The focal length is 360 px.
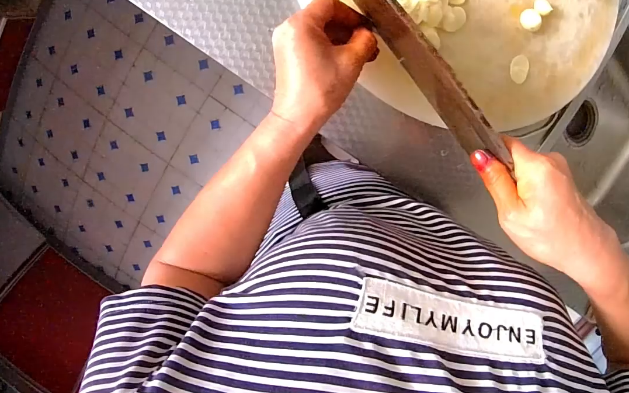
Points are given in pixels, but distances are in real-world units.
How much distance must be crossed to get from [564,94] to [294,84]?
323 millimetres

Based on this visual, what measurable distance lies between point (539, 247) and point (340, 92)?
0.190m

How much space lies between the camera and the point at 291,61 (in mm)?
258

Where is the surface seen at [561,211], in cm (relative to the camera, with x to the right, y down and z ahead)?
(16.9, 1.5, 20.6)

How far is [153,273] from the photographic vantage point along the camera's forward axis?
11.38 inches

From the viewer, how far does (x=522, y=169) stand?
8.89 inches

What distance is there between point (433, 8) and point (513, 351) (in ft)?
0.969

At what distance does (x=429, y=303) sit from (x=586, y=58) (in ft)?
1.194

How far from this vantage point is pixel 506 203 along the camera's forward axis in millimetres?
236

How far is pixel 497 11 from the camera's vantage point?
0.303 metres

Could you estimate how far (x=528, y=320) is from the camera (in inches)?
7.97

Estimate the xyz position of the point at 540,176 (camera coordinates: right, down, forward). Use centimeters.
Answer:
(15.6, -1.0, 21.4)

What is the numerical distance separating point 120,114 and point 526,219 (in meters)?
1.329

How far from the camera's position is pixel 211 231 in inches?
11.52

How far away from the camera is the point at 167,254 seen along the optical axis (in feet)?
0.962

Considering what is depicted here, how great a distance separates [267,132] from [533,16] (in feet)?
0.981

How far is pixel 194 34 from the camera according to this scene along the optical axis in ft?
1.098

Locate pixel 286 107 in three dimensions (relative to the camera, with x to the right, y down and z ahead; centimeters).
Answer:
(-2.3, -6.8, 27.3)
